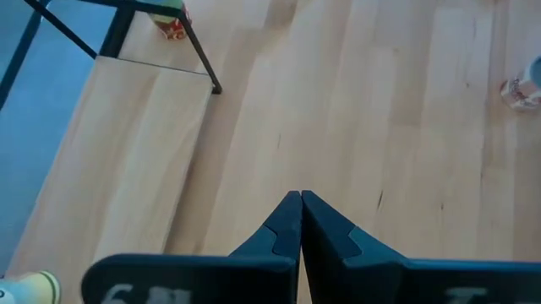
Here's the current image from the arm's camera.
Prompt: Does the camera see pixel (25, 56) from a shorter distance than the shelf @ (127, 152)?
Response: no

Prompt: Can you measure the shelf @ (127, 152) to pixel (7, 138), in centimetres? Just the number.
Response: 155.0

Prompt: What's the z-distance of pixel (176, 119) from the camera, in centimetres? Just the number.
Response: 40.3

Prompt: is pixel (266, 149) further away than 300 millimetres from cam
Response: yes

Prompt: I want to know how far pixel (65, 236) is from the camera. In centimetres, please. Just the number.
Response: 37.3

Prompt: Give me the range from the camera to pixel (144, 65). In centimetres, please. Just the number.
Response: 42.6

